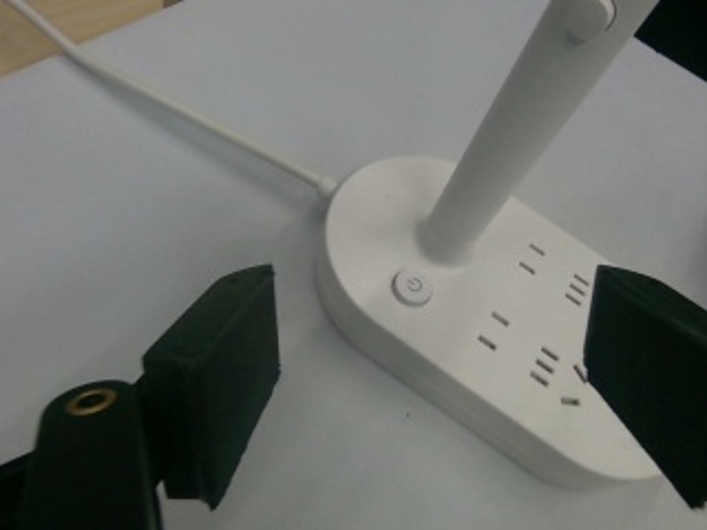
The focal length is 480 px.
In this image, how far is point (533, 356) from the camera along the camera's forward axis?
18.5 cm

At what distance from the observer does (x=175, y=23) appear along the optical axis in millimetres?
288

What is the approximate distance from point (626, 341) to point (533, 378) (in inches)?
4.02

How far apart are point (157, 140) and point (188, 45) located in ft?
0.246

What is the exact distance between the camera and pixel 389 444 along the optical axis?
0.620 feet

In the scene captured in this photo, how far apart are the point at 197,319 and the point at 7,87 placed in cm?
23.4

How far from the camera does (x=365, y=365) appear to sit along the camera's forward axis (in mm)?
203

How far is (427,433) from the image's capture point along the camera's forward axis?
0.634 feet

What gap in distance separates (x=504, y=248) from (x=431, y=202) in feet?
0.127

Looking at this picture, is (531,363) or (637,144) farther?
(637,144)

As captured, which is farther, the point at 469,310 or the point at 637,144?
the point at 637,144

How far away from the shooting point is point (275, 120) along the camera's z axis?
26.4 cm

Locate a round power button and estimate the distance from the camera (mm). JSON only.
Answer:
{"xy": [414, 288], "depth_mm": 189}

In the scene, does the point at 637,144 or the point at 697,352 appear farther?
the point at 637,144

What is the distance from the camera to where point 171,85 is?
0.263m

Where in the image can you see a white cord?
(175,109)

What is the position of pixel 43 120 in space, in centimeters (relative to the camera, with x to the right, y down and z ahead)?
(-14.6, -6.8, 23.6)

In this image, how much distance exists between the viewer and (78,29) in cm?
28.6

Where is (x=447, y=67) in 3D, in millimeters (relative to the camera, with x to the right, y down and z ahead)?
(64, -133, 319)
